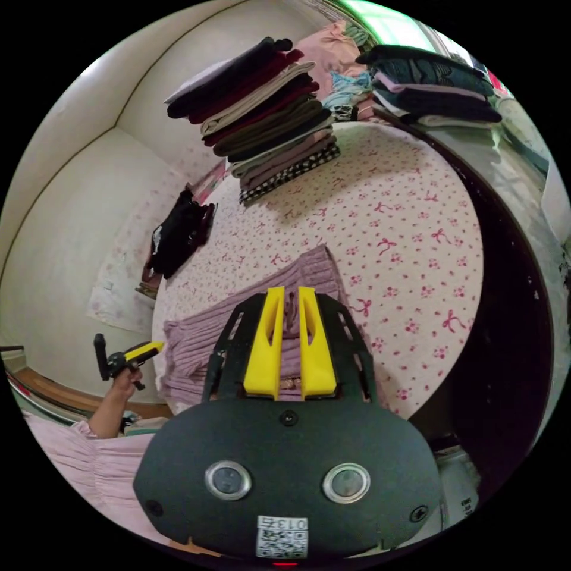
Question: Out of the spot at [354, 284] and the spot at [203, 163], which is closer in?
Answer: the spot at [354, 284]

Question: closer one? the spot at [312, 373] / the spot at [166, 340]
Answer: the spot at [312, 373]

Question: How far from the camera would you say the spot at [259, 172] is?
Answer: approx. 499 mm

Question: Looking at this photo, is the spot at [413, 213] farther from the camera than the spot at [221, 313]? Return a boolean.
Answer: false

